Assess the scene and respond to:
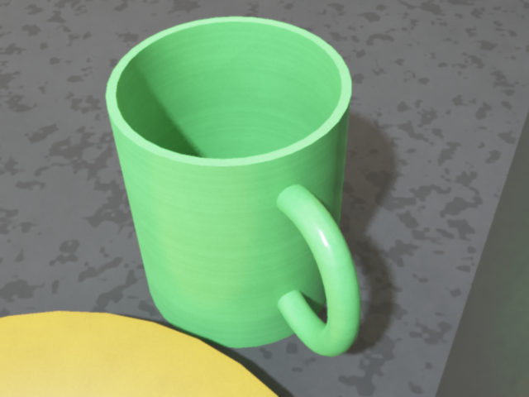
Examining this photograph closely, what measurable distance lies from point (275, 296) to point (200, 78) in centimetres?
8.6

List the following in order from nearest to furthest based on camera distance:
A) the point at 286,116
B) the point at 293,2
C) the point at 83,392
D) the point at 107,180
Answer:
the point at 83,392 → the point at 286,116 → the point at 107,180 → the point at 293,2

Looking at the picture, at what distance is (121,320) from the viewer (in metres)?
0.254

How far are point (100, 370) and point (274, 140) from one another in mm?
112

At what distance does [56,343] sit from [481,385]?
163 millimetres

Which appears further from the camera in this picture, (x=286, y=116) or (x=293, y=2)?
(x=293, y=2)

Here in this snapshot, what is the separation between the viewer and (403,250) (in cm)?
29.4

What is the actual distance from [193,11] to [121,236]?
0.607ft

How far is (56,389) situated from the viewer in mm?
241

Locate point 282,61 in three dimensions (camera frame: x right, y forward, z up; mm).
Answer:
(7, 253, 50)

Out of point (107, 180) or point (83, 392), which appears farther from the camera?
point (107, 180)

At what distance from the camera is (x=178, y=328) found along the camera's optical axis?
0.268 meters

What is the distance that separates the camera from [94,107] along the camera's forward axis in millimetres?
366

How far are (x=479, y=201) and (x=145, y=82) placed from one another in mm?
162

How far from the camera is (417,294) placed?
27.8 cm

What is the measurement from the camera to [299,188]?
0.205 metres

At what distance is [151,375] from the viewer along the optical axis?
241 mm

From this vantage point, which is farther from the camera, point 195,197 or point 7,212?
point 7,212

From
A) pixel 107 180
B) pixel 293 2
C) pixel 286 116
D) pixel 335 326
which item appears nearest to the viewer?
pixel 335 326

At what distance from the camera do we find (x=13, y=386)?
0.241 m

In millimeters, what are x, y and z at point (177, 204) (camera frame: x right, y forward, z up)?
(-27, 210, -2)

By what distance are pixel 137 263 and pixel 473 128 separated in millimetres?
180

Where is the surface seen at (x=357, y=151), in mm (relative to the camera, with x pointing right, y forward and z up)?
(46, 338, 23)
